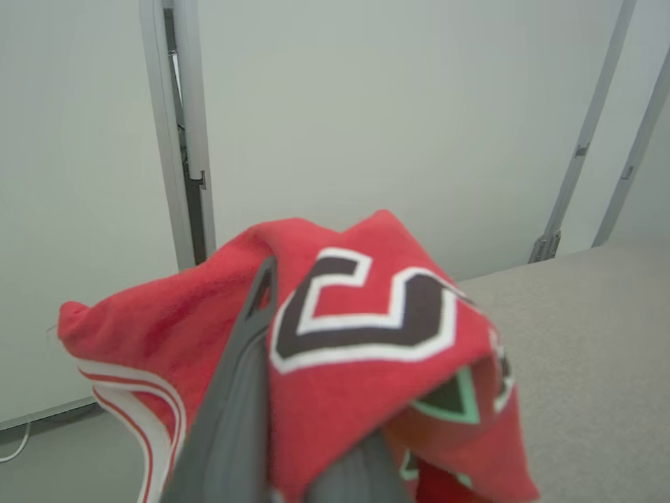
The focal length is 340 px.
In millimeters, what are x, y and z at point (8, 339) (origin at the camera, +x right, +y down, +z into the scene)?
(-539, 147, 487)

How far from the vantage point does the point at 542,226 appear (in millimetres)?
1112

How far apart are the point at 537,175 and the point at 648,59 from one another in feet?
1.127

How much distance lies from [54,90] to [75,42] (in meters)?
0.068

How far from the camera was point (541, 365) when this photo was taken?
39.9 cm

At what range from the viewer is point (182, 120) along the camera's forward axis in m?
0.501

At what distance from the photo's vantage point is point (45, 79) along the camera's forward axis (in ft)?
1.268

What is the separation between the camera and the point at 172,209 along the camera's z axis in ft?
1.792

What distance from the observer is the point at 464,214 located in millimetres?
913

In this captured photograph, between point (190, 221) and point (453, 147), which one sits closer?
point (190, 221)

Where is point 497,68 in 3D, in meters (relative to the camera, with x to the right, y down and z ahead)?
(0.333, -0.379, 0.742)

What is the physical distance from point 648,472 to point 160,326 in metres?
0.400

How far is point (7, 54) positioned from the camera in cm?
35.5

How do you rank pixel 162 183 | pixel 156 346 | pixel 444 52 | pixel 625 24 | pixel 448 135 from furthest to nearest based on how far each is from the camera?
1. pixel 625 24
2. pixel 448 135
3. pixel 444 52
4. pixel 162 183
5. pixel 156 346

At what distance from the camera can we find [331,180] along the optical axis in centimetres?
67.4

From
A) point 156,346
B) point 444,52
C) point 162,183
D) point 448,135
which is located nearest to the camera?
point 156,346

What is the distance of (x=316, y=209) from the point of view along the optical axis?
2.262 feet

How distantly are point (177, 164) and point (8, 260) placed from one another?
292 millimetres

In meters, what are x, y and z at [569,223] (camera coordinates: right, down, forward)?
(0.716, -0.087, 1.135)

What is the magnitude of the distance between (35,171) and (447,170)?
0.779 m

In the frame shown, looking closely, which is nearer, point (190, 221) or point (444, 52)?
point (190, 221)

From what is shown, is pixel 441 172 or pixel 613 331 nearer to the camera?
pixel 613 331

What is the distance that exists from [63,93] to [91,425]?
636mm
